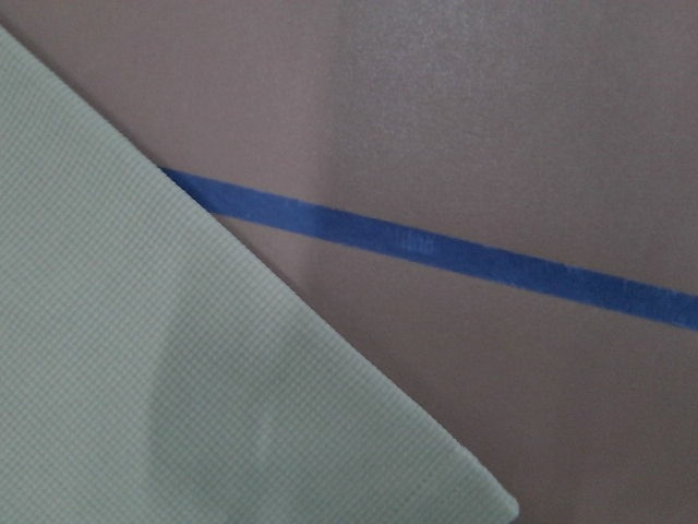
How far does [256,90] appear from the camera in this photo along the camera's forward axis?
0.154 meters

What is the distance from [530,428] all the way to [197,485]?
0.101m

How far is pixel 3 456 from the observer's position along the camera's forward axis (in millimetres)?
153

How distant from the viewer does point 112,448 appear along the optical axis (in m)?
0.151

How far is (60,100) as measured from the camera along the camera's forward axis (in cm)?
15.5

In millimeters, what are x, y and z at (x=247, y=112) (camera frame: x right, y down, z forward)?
(-32, -45, 154)

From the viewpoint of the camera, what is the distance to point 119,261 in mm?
154

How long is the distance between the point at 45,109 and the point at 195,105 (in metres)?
0.047

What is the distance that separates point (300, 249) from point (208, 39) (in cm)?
7.0

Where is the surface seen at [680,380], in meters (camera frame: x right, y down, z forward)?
(0.097, 0.035, 0.148)

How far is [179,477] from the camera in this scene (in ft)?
0.495

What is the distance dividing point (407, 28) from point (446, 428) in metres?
0.121

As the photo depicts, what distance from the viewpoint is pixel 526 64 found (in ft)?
0.499

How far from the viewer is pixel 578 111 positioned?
151mm

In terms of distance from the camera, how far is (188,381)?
0.151m

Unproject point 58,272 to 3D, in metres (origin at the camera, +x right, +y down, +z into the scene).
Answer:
(-0.089, 0.004, 0.154)

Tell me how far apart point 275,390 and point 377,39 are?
110 millimetres

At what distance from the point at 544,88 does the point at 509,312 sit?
2.68 inches
